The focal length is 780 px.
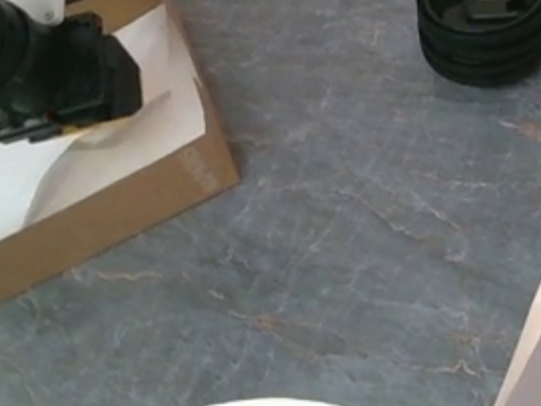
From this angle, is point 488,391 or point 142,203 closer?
point 488,391

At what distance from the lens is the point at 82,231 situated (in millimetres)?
541

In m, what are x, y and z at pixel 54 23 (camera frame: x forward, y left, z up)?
(0.485, 0.130, 0.110)

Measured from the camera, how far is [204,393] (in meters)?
0.479

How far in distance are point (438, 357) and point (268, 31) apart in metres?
0.312

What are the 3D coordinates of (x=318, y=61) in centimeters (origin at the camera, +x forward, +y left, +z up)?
(59.2, -3.7, 10.9)

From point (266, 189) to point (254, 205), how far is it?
1.4cm

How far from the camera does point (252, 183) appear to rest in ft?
1.809

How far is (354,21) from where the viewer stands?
60.4cm

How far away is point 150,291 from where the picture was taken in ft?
1.751

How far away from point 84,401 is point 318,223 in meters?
0.182

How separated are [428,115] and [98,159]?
248mm

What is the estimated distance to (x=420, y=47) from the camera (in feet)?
1.850

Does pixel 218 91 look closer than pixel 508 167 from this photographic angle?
No

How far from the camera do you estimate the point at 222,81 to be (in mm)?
618

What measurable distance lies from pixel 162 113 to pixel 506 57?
26.1cm

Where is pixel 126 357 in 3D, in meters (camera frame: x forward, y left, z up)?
(0.514, 0.089, -0.096)

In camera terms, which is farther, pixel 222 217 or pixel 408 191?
pixel 222 217

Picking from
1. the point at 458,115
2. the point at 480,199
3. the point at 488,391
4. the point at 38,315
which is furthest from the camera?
the point at 38,315

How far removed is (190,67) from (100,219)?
0.145 meters

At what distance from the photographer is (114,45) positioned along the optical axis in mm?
504

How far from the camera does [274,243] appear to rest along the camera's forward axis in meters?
0.519

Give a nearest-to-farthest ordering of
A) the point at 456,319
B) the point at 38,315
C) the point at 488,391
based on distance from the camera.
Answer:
1. the point at 488,391
2. the point at 456,319
3. the point at 38,315
